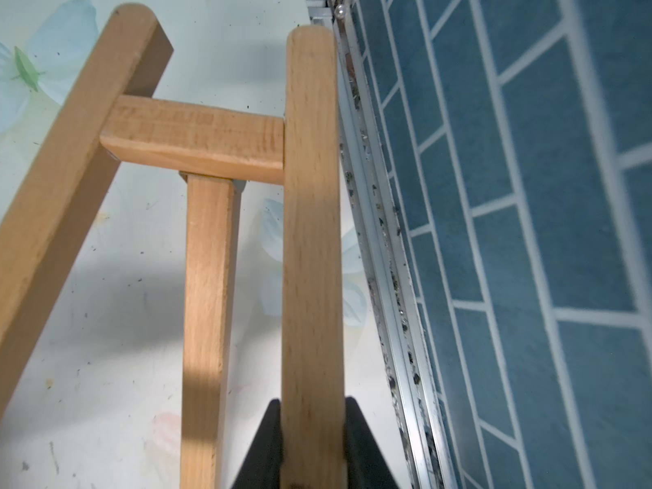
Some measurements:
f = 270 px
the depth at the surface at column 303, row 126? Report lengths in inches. approximately 3.7 in
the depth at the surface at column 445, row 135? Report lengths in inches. approximately 8.6 in
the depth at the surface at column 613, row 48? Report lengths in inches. approximately 4.9 in
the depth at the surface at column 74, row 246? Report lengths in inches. approximately 3.7 in
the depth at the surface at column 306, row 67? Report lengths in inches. approximately 3.9 in
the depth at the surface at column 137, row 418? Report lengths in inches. approximately 6.7 in
